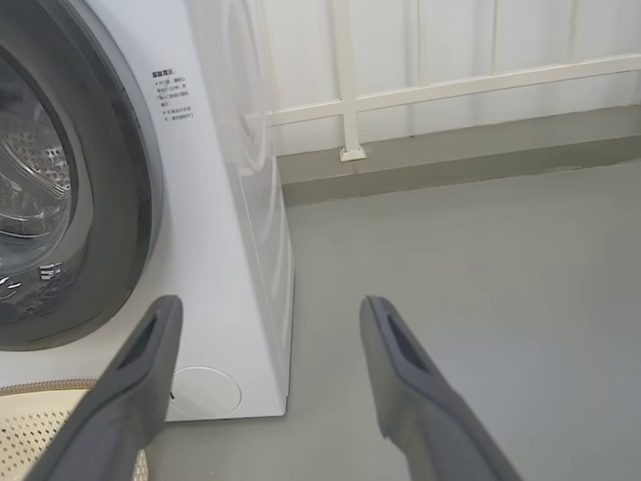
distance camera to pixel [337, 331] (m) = 0.80
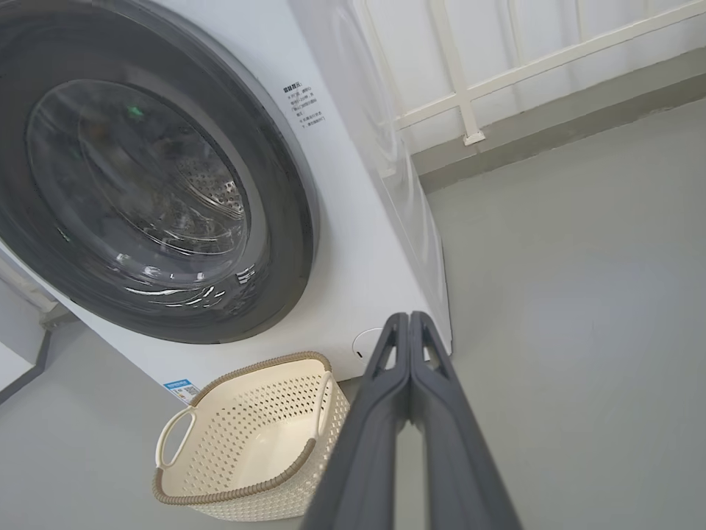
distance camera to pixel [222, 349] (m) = 0.66
